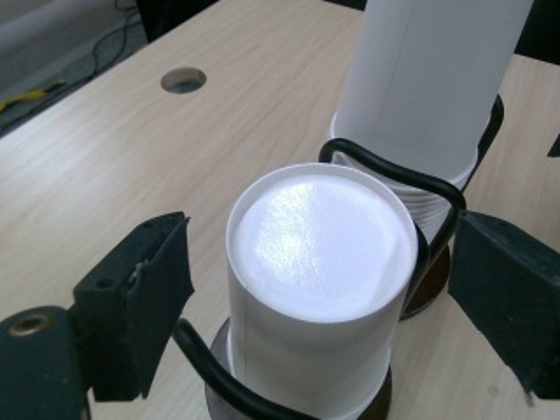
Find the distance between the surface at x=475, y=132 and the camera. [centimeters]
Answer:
~15.9 centimetres.
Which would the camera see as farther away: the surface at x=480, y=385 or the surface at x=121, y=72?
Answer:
The surface at x=121, y=72.
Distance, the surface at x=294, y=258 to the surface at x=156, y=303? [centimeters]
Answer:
~3.9 centimetres.
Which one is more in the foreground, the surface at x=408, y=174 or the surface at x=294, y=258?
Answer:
The surface at x=294, y=258.
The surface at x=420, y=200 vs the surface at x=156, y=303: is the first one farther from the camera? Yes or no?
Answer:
Yes.
